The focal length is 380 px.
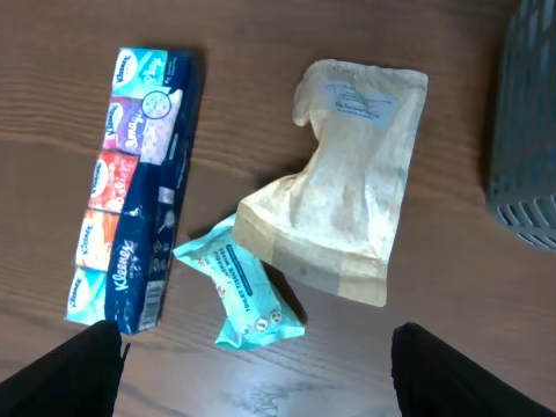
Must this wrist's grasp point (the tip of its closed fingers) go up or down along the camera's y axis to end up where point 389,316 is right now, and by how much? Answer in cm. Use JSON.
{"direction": "down", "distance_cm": 6.9}

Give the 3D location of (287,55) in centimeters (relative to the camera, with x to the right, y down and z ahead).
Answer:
(1.0, -16.2, 39.8)

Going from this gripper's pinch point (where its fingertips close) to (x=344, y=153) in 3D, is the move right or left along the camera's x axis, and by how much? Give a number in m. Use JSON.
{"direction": "right", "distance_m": 0.065}

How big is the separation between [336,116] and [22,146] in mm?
357

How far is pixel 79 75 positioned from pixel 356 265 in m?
0.37

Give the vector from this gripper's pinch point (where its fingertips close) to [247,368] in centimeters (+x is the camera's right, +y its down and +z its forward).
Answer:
(-2.4, 12.5, 27.5)

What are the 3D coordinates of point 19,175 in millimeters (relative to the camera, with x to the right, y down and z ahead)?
(-298, -38, 414)

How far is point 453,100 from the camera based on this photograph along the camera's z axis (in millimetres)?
378

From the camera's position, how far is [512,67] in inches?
13.07

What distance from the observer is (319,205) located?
0.34m

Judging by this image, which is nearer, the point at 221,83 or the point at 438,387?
the point at 438,387

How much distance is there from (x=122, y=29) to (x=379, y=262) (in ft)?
1.25

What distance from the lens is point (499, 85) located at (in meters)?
0.36

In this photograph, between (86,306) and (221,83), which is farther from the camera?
(221,83)

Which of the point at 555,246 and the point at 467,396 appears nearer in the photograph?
the point at 467,396

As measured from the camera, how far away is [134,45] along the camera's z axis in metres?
0.42

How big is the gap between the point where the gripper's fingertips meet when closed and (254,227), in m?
0.23

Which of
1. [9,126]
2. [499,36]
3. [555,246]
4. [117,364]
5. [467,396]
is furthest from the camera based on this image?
[9,126]

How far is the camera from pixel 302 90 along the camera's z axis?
0.36 m

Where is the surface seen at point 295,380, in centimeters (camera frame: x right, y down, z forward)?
(1.7, 16.7, 36.5)

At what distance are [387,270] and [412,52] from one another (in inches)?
8.65

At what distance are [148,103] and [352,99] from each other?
0.610ft

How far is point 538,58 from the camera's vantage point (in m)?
0.27

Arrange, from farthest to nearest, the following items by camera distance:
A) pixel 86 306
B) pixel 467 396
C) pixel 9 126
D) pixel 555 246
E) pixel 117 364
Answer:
pixel 9 126
pixel 86 306
pixel 555 246
pixel 117 364
pixel 467 396

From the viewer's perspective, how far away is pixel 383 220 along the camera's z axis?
0.36 metres

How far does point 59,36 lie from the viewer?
427 mm

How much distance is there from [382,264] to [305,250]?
3.07 inches
